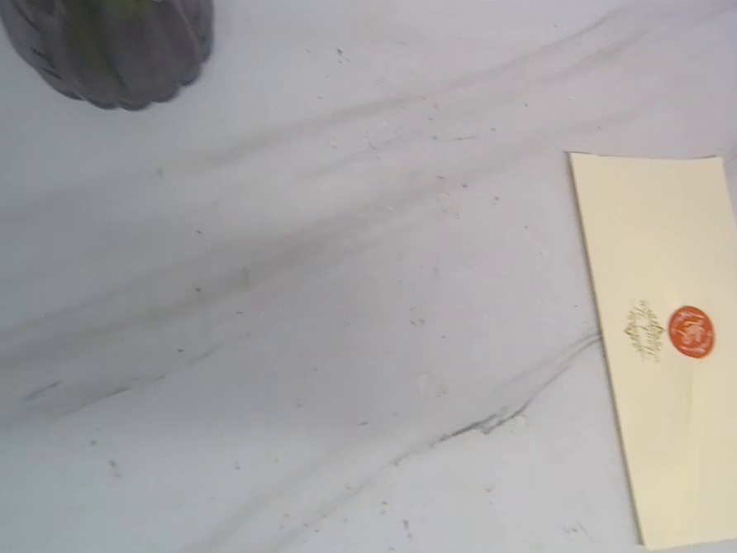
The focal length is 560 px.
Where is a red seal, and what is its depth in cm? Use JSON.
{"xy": [689, 330], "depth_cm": 33.4}
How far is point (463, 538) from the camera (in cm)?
27.7
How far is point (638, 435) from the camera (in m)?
0.309
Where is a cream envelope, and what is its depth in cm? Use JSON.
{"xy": [716, 474], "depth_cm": 31.0}
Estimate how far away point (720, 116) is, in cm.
39.0
